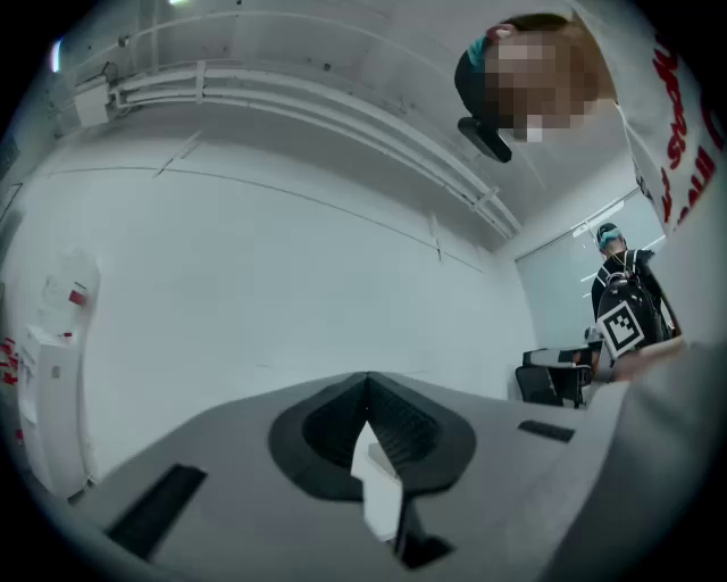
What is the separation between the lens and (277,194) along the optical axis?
37.56 inches

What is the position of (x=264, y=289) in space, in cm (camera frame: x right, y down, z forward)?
(-47.8, -0.2, 75.1)

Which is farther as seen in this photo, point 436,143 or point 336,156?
point 336,156

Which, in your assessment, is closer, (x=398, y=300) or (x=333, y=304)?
(x=333, y=304)

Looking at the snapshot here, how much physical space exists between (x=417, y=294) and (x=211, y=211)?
1.396 m

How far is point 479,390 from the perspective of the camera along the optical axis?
45.79 inches

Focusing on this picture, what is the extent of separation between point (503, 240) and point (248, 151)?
10.577ft

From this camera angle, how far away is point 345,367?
2.615ft

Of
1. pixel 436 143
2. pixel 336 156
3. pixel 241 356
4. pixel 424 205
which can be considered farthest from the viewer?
pixel 424 205

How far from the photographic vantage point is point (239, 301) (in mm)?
681

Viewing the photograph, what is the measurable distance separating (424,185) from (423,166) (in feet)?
2.512

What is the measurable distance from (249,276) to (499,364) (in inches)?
87.15

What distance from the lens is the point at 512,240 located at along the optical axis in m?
1.979

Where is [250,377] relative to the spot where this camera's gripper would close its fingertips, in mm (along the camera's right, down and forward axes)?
(-487, 318, 488)

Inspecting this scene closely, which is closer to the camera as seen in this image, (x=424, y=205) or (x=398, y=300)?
(x=398, y=300)

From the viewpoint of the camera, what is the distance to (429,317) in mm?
1161

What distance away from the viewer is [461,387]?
108.4 cm

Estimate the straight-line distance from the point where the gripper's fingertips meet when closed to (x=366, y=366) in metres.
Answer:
0.811

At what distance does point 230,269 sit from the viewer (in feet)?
2.300

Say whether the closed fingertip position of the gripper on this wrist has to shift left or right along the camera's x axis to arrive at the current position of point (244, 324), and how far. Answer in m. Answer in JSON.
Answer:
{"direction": "left", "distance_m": 0.536}

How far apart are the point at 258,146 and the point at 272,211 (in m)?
0.824

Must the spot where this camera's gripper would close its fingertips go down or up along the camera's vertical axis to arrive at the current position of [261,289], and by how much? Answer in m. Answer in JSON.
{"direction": "up", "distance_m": 0.056}

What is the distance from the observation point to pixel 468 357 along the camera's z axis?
3.999ft

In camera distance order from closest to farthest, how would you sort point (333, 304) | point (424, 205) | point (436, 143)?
point (333, 304) → point (436, 143) → point (424, 205)

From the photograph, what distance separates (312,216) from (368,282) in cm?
55.0

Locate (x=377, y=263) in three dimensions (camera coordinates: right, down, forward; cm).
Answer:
(8.8, -17.6, 111.7)

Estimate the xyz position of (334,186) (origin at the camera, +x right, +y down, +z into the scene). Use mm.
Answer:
(-237, -819, 1235)
